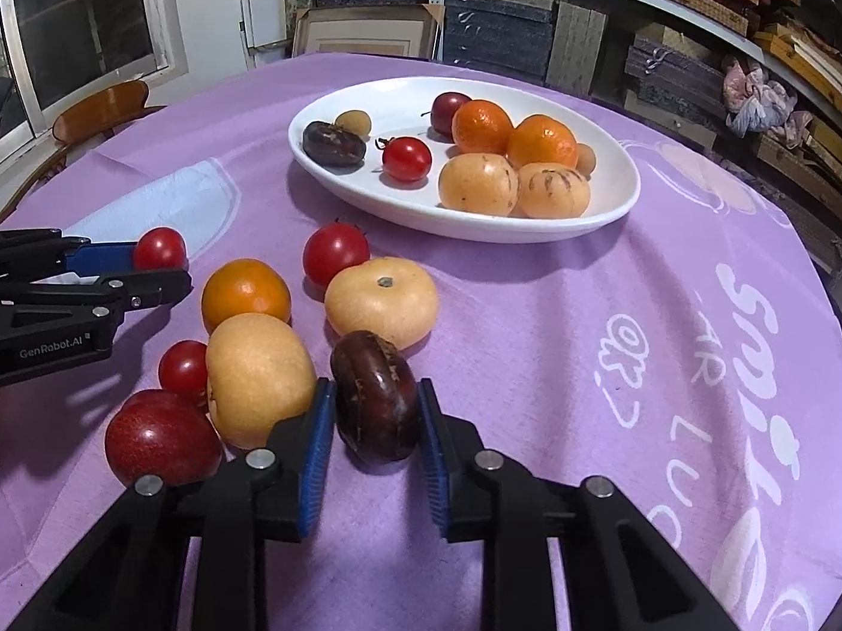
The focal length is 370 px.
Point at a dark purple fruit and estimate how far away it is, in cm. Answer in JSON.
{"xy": [376, 397], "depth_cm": 10.4}
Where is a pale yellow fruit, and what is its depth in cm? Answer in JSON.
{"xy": [259, 379], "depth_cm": 10.1}
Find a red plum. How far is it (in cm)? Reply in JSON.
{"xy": [163, 439], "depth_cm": 9.3}
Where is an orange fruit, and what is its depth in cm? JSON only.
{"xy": [245, 293], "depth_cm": 13.4}
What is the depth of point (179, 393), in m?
0.123
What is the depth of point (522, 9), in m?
0.873
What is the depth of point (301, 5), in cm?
123.2
